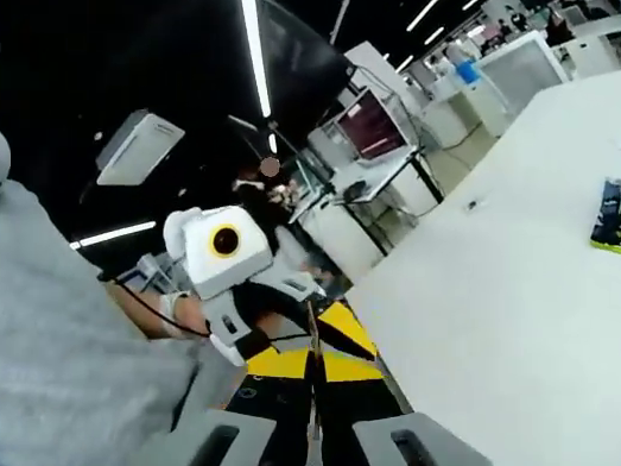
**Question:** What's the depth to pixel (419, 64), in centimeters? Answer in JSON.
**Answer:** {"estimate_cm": 386.1}

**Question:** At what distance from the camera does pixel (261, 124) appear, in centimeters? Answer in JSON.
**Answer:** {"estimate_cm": 424.7}

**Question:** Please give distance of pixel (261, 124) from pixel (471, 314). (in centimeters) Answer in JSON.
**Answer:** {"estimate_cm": 463.1}

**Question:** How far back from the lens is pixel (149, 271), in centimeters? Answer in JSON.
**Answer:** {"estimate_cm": 410.5}

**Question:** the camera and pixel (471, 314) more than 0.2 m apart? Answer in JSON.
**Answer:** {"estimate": true}

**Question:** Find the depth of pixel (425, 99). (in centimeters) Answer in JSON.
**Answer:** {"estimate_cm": 325.5}

